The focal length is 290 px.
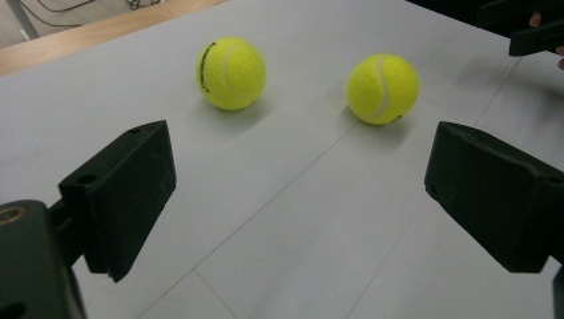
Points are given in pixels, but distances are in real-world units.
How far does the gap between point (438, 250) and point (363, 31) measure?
1.119 ft

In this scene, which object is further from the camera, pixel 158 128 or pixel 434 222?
pixel 434 222

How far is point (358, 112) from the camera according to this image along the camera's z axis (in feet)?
0.909

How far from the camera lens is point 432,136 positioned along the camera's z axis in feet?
0.959

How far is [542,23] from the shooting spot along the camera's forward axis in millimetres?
313

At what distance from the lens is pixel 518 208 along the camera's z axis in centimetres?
6.4

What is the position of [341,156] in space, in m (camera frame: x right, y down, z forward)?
(0.055, -0.003, 0.262)

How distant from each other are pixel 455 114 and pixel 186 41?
333 millimetres

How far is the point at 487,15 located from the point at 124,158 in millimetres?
419

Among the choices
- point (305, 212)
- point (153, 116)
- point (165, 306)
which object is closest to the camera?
point (165, 306)

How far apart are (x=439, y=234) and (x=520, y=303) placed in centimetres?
6.2

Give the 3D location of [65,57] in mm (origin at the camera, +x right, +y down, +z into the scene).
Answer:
(-245, -116, 326)

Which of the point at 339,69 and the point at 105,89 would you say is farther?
the point at 339,69

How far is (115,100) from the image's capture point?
28.5 centimetres

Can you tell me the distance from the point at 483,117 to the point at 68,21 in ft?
6.815

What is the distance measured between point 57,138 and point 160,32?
202 millimetres

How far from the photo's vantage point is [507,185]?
66mm

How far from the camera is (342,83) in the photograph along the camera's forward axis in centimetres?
33.7

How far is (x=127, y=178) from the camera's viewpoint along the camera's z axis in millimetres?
70

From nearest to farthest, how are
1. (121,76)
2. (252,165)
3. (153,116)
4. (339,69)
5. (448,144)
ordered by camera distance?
(448,144) → (252,165) → (153,116) → (121,76) → (339,69)

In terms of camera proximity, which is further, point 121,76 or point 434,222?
point 121,76

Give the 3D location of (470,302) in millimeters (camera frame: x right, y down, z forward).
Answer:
(125, 95, 189)

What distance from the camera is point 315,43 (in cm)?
39.4
